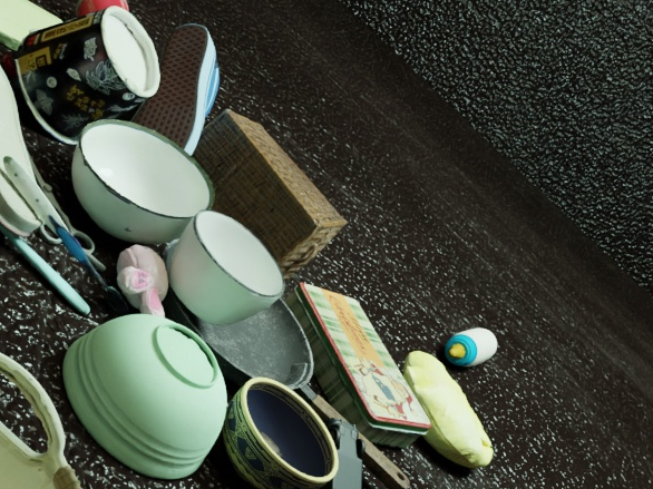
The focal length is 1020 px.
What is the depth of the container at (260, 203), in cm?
124.6
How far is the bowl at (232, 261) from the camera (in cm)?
100.5
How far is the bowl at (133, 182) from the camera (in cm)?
106.3
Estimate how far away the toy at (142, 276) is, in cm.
96.9
